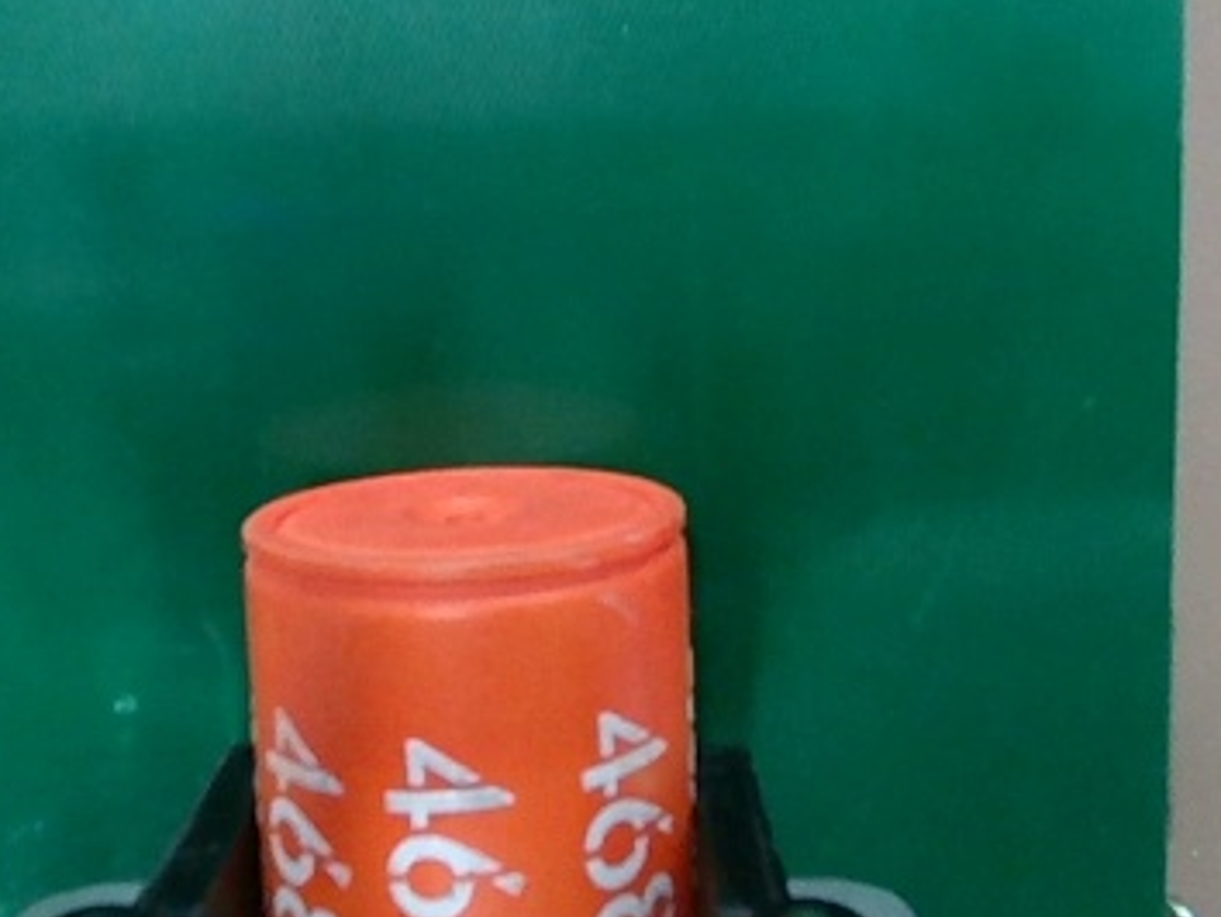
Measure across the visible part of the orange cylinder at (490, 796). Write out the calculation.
Actual size ≈ 4.3 cm
Endpoints: (259, 805), (690, 789)
Apparent size = √((690 − 259)² + (805 − 789)²) = 431 px
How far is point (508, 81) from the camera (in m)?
0.152
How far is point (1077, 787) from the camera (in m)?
0.167
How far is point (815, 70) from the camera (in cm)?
15.5
